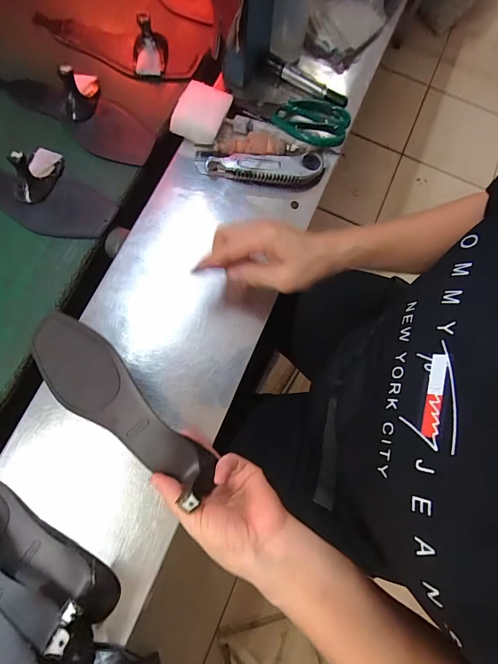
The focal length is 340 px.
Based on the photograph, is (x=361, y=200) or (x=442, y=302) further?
(x=361, y=200)

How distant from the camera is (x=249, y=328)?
0.408m

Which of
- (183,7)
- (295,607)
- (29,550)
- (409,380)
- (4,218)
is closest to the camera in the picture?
(409,380)

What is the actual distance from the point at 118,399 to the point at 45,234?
0.266 metres

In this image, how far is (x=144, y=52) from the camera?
51.3 cm

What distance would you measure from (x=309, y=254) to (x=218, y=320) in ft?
0.455

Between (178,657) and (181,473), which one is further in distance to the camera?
(178,657)

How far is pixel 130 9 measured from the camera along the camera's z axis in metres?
0.642

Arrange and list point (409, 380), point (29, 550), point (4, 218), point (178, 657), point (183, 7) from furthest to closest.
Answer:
1. point (178, 657)
2. point (183, 7)
3. point (4, 218)
4. point (29, 550)
5. point (409, 380)

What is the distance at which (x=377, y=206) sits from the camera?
1451mm

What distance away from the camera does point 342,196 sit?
1.373m

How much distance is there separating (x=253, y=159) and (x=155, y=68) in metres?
0.250

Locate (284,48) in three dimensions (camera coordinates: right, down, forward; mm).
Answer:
(51, -405, 481)

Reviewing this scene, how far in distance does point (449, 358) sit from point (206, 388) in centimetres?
25.1

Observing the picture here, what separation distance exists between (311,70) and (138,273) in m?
0.387

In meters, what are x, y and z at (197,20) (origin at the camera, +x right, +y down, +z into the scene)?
(-0.083, -0.497, 0.539)

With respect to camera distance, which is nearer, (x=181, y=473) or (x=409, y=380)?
(x=409, y=380)

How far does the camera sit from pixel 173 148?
18.12 inches

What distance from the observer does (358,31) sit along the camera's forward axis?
0.472m

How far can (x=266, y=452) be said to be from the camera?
0.413 metres

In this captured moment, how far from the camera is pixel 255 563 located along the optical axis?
26.7 centimetres

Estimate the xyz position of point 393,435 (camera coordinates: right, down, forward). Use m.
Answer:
(0.098, 0.070, 0.229)

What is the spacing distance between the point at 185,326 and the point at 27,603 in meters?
0.287
